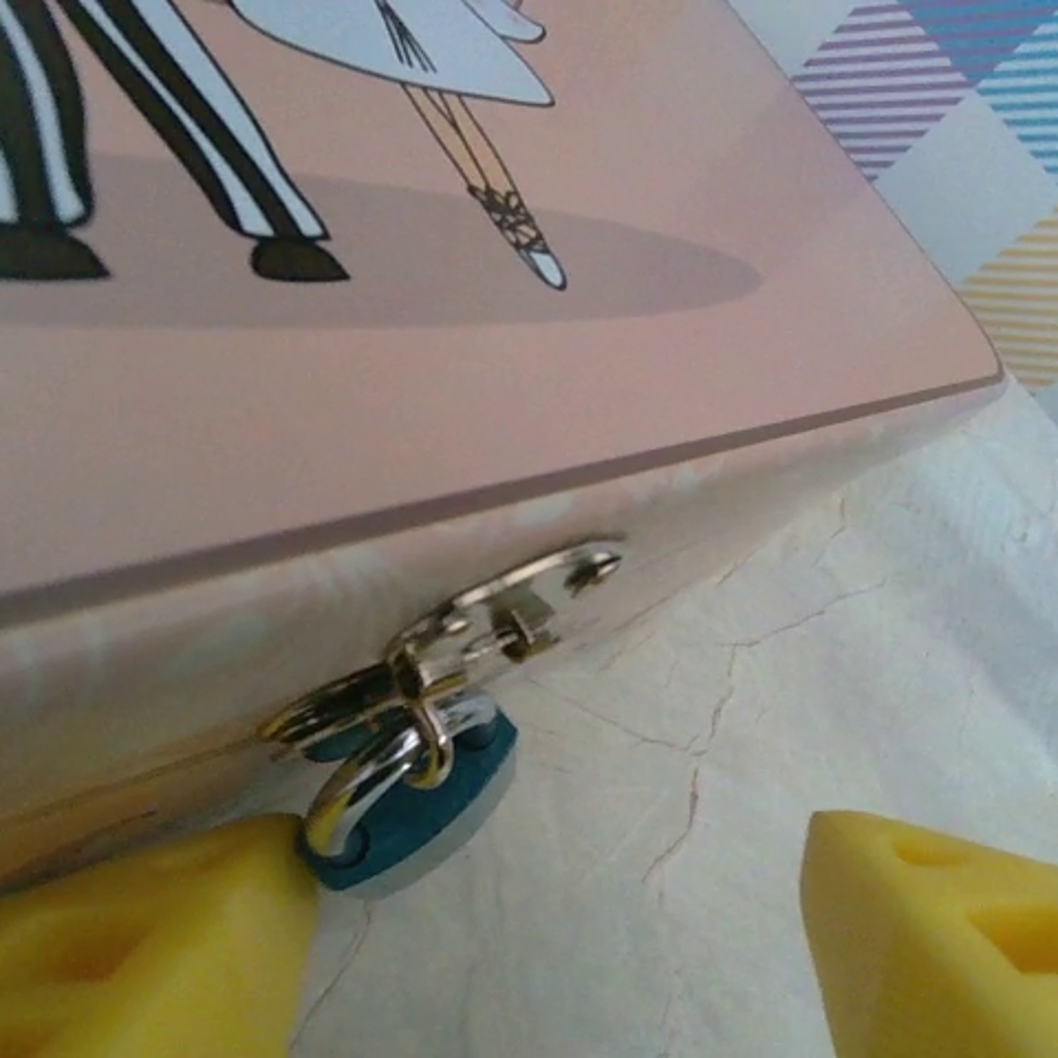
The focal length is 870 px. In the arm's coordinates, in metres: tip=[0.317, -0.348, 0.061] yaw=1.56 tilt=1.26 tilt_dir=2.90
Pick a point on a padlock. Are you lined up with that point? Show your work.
Padlock: at (411, 805)
Spot straight below the gripper: (379, 955)
Gap right in the picture ≈ -0.020 m (measured in the arm's xy plane; from this camera angle, the point appears right of the landing spot)
Gap up in the picture ≈ 0.000 m
Picture right, in the arm's axes = (cos(yaw), sin(yaw)) = (cos(1.56), sin(1.56)) = (0.011, 1.000)
Picture up, in the arm's axes = (-sin(yaw), cos(yaw)) = (-1.000, 0.011)
Move = gap right * picture right + gap up * picture up = -0.020 * (0.011, 1.000) + 0.000 * (-1.000, 0.011) = (0.000, -0.020) m
Target = tip + move = (0.317, -0.348) + (0.000, -0.020) = (0.317, -0.368) m
Length of the move = sqrt(0.000^2 + (-0.020)^2) = 0.02000 m
Lined up (within 0.02 m)? 0.02000 >= 0.02, so no
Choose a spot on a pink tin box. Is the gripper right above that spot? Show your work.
Pink tin box: at (411, 417)
Spot straight below the gripper: (379, 955)
Gap right in the picture ≈ -0.040 m (measured in the arm's xy plane; from this camera angle, the point appears right of the landing spot)
Gap up in the picture ≈ 0.006 m
Picture right, in the arm's axes = (cos(yaw), sin(yaw)) = (cos(1.56), sin(1.56)) = (0.011, 1.000)
Picture up, in the arm's axes = (-sin(yaw), cos(yaw)) = (-1.000, 0.011)
Move = gap right * picture right + gap up * picture up = -0.040 * (0.011, 1.000) + 0.006 * (-1.000, 0.011) = (-0.006, -0.040) m
Target = tip + move = (0.317, -0.348) + (-0.006, -0.040) = (0.311, -0.388) m
Length of the move = sqrt((-0.006)^2 + (-0.040)^2) = 0.040 m
Lined up (within 0.02 m)? 0.040 >= 0.02, so no
